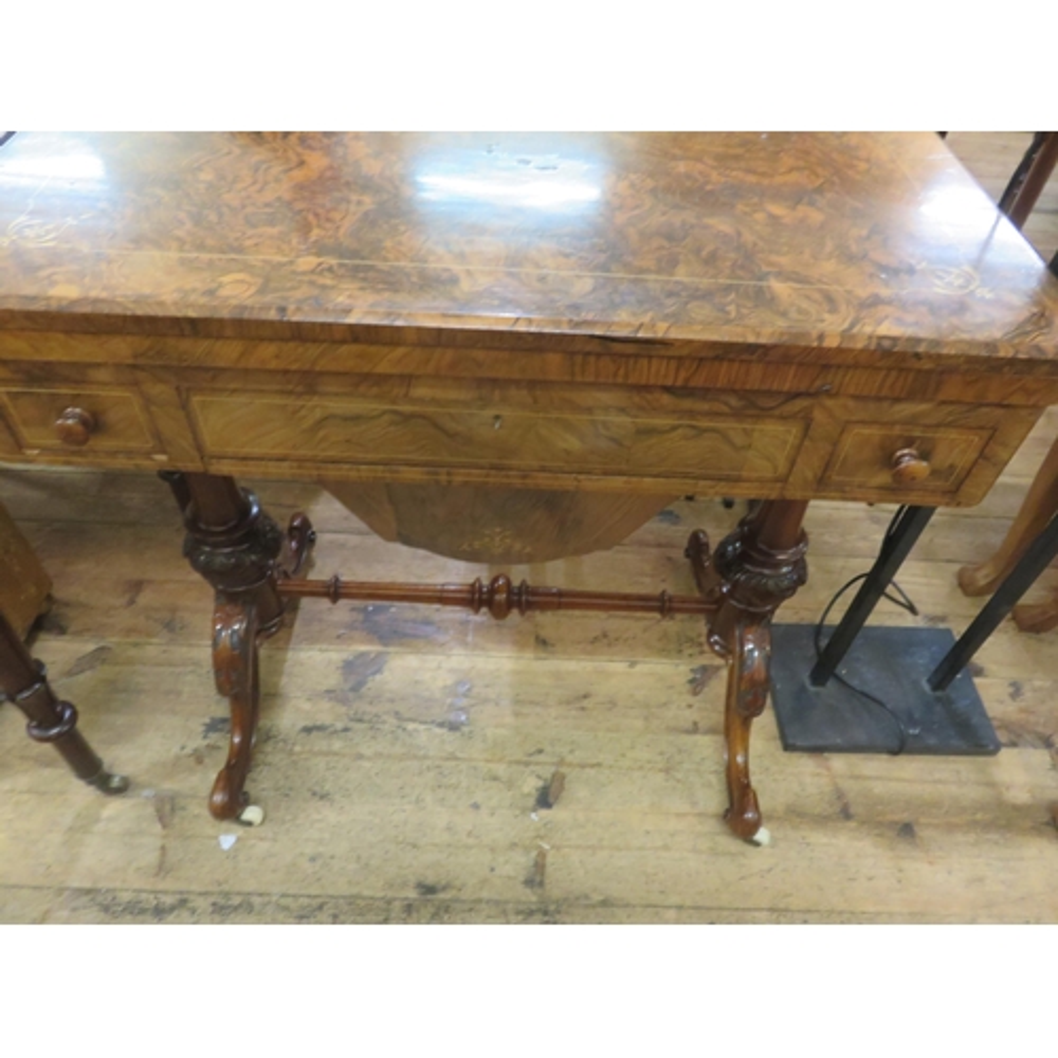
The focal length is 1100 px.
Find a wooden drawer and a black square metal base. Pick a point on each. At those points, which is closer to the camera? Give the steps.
Wooden drawer: at (498, 439), depth ≈ 86.9 cm
Black square metal base: at (883, 680), depth ≈ 128.5 cm
Comparison: 86.9 < 128.5
Closer to the camera: wooden drawer
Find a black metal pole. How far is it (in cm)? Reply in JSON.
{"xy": [870, 591], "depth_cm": 113.9}
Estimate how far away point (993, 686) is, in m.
1.309
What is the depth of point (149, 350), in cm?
81.9
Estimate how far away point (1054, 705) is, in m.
1.293
